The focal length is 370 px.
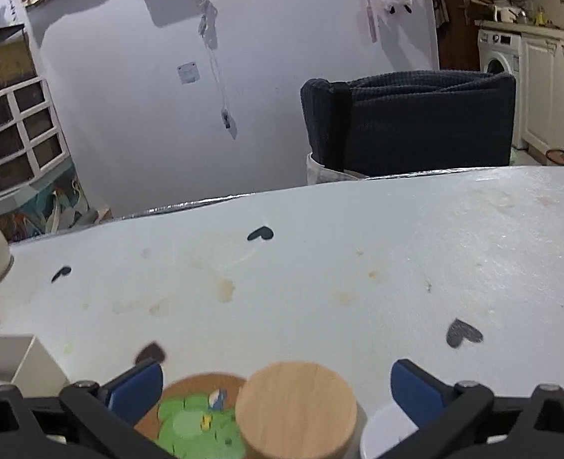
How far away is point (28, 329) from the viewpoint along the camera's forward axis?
325 millimetres

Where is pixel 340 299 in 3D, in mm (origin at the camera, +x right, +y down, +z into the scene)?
(45, 54, 285)

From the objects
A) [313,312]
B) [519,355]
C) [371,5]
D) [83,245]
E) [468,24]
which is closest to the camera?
[519,355]

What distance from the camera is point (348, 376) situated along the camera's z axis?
222 millimetres

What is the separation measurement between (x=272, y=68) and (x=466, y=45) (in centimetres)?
245.6

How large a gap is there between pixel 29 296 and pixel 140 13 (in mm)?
842

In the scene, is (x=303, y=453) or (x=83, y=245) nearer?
(x=303, y=453)

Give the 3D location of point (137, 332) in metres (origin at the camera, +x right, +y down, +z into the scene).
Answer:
(-0.124, 0.086, 0.294)

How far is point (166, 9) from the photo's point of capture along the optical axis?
0.859 metres

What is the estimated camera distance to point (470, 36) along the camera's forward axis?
2485 millimetres

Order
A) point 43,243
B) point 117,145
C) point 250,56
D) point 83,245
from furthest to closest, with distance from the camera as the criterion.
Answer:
point 117,145, point 250,56, point 43,243, point 83,245

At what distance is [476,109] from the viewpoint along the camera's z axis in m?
0.533

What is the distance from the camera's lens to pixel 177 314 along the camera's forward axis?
305 millimetres

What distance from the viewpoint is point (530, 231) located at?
1.008 feet

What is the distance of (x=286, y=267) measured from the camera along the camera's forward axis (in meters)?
0.331

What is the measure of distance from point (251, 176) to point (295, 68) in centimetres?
34.4

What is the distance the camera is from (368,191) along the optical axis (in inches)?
16.63

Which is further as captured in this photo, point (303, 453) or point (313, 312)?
point (313, 312)

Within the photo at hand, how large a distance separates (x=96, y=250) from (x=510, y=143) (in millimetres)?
682

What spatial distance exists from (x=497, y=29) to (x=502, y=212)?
2608 mm

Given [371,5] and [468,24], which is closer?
[371,5]

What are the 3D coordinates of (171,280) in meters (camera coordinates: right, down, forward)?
(-0.107, 0.048, 0.349)

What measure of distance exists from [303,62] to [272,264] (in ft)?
2.514
